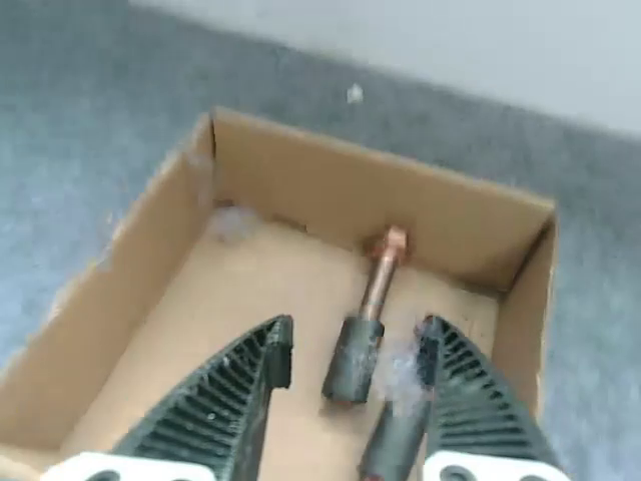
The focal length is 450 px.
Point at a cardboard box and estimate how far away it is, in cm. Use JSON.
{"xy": [176, 293], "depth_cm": 20.6}
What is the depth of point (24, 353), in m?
0.135
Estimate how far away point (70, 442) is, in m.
0.167
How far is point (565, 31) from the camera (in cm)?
24.7
